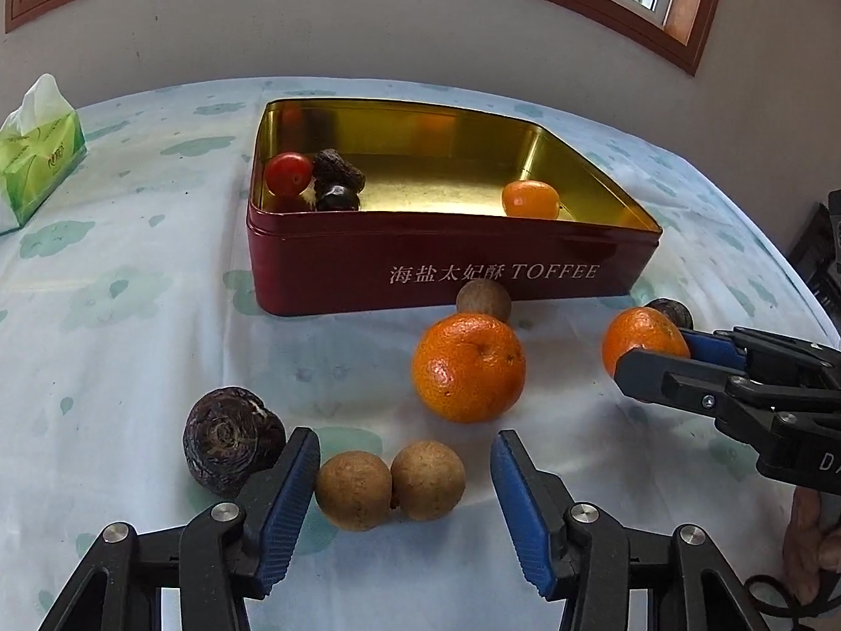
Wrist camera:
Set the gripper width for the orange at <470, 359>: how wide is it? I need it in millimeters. Probably around 41 mm.
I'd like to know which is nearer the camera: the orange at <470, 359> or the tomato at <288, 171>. That would be the orange.
